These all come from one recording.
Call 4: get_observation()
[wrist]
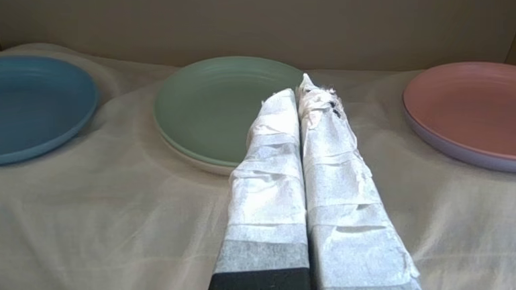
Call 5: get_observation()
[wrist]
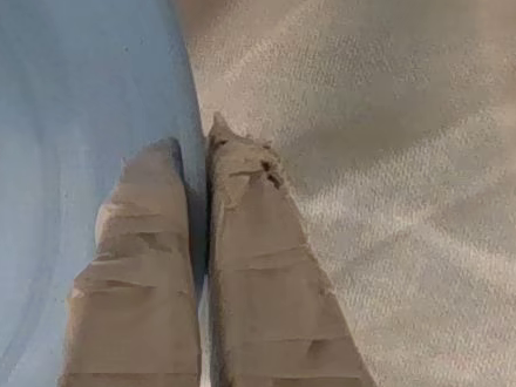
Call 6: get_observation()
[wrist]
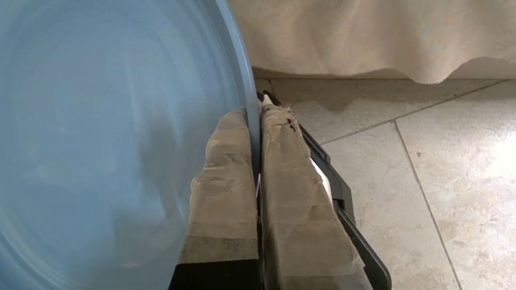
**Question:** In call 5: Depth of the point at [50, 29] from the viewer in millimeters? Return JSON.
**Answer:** {"answer_mm": 147}

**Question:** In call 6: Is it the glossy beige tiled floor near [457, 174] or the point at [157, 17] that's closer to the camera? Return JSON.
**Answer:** {"answer": "point at [157, 17]"}

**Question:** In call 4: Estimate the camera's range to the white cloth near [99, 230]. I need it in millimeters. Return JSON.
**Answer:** {"answer_mm": 394}

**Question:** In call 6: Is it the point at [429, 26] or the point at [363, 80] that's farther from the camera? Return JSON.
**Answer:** {"answer": "point at [363, 80]"}

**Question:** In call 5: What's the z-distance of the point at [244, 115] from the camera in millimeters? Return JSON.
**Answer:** {"answer_mm": 160}

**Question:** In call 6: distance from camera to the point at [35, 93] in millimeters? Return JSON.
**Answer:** {"answer_mm": 173}

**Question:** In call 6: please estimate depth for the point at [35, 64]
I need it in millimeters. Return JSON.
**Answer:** {"answer_mm": 169}

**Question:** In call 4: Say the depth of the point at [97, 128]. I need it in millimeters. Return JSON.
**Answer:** {"answer_mm": 472}

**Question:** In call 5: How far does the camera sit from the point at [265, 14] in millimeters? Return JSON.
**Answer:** {"answer_mm": 159}

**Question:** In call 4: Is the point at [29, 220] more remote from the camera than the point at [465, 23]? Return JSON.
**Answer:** {"answer": false}

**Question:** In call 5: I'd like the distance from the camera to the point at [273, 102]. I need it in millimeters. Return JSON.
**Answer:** {"answer_mm": 159}

